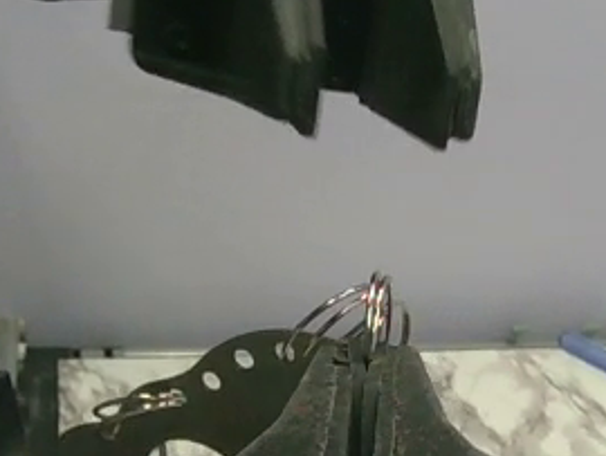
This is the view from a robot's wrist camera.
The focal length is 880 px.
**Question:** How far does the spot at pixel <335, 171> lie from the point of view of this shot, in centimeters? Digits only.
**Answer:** 88.0

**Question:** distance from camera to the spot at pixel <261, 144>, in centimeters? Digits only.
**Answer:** 84.9

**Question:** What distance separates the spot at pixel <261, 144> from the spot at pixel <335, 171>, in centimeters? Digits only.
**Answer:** 8.1

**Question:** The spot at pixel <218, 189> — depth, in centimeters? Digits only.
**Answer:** 86.0

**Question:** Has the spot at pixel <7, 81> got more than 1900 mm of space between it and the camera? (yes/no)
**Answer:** No.

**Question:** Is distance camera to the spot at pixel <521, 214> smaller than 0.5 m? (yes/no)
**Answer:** No.

